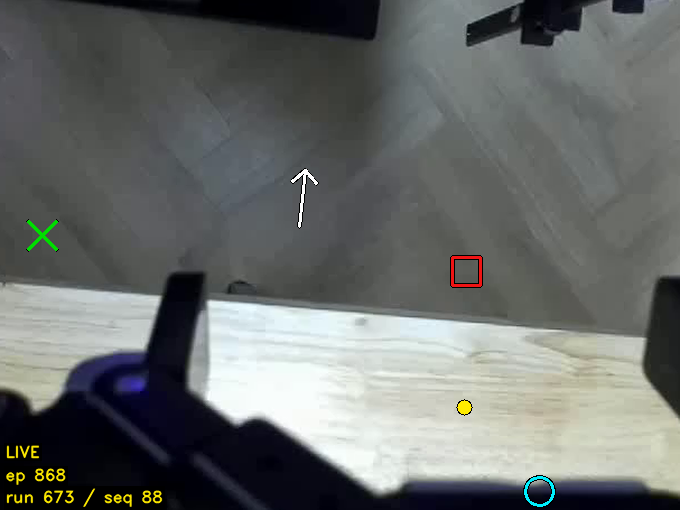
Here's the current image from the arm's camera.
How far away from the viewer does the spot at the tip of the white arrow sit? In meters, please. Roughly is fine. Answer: 1.3 m.
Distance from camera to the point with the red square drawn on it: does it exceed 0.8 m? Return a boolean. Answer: True
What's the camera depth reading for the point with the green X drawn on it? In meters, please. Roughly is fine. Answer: 1.2 m.
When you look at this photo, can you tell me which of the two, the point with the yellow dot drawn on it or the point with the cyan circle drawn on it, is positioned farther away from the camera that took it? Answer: The point with the yellow dot drawn on it.
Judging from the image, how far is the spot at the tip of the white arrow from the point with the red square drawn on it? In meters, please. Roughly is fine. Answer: 0.3 m.
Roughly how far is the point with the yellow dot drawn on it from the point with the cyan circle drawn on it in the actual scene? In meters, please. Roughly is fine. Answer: 0.5 m.
